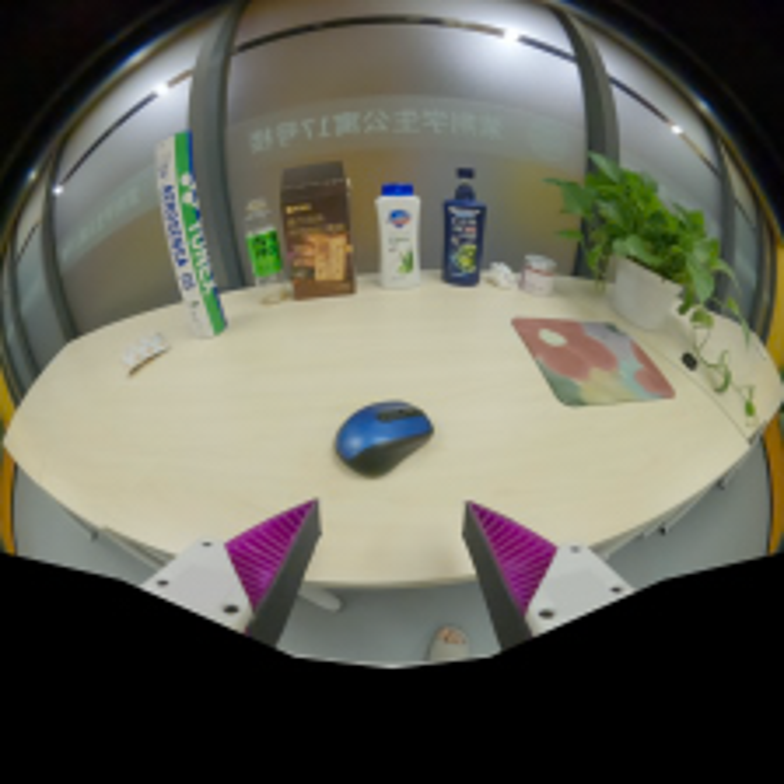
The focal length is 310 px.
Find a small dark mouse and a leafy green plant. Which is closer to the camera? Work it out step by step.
Small dark mouse: at (372, 439), depth ≈ 25.5 cm
Leafy green plant: at (621, 211), depth ≈ 34.0 cm
Comparison: 25.5 < 34.0
Closer: small dark mouse
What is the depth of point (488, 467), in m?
0.265
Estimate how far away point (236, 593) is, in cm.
6.8
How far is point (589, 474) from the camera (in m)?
0.246
